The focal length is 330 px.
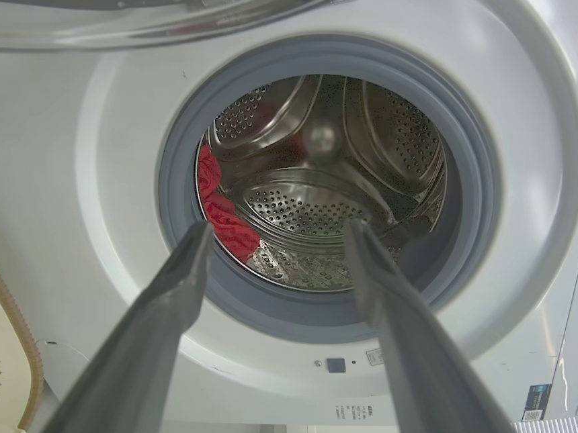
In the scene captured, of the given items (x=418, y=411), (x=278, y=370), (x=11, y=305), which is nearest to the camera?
(x=418, y=411)

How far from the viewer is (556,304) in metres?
0.339

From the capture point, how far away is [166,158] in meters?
0.344

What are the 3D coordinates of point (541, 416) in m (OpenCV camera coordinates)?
(0.319, 0.254, 0.414)

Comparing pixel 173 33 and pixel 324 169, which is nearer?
pixel 173 33

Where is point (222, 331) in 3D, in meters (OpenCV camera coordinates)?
(-0.089, 0.151, 0.437)

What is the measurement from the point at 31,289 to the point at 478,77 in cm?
56.2

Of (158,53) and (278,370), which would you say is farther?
(278,370)

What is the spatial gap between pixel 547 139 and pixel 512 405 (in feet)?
1.065

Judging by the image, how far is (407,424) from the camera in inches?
2.50

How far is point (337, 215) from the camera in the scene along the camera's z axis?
78.0cm

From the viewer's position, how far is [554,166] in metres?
0.296

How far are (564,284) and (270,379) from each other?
0.357 metres

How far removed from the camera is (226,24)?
285mm

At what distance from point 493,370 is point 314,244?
0.480 metres

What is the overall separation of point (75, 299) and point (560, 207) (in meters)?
0.553

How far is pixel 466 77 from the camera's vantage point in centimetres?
28.1

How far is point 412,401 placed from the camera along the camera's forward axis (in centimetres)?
6.2

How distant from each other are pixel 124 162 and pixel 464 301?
40.2 cm

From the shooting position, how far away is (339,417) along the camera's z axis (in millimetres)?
448

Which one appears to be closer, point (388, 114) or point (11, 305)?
point (11, 305)

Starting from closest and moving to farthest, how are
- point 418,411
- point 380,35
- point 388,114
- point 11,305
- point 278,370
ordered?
point 418,411, point 380,35, point 11,305, point 278,370, point 388,114

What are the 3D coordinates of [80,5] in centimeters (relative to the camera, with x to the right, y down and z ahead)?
(-13.9, -14.2, 21.2)
